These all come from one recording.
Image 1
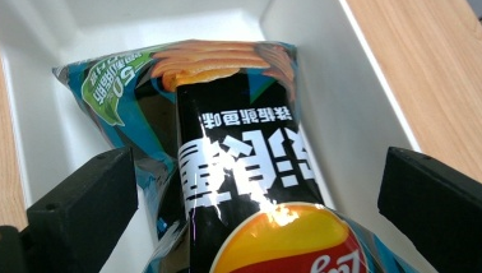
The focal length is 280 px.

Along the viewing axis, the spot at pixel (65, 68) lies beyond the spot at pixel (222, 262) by 7.7 cm.
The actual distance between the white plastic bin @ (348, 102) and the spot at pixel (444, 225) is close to 12.6 cm.
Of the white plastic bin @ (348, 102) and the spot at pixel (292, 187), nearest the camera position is the spot at pixel (292, 187).
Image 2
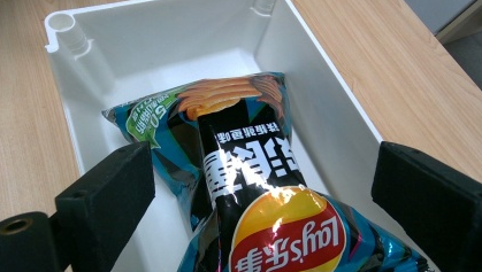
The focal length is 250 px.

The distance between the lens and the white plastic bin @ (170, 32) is 22.7 cm.
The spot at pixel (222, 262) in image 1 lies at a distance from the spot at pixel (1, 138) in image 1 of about 18.0 cm.
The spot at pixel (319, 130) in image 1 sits 22.2 cm from the camera.
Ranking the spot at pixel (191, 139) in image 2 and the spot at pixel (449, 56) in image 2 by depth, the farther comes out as the spot at pixel (449, 56) in image 2.
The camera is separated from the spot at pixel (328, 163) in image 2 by 23.9 cm.
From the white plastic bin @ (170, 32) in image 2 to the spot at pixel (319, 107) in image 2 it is 15.1 cm.
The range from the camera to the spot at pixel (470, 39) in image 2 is 132.7 cm.
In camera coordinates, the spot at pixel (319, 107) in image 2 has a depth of 22.5 cm.
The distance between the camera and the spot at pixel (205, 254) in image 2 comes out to 11.5 cm.
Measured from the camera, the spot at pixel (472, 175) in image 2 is 28.3 cm away.
